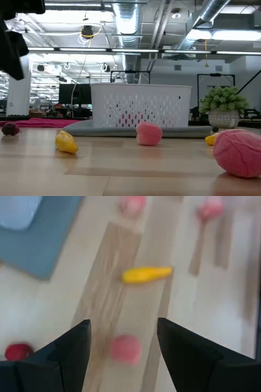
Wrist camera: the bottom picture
Only counting the approach direction, the pink fruit at (125, 348) is forward of the fingertip plane by 4.9 centimetres.
The Euclidean distance from the gripper fingertips to the cherry at (17, 351) is 10.7 centimetres.
Relative to the jaws, the side-to-side position of the pink fruit at (125, 348) is 0.8 centimetres to the right.
To line the gripper up with the pink fruit at (125, 348) in its own frame, it must move 5.3 centimetres down.
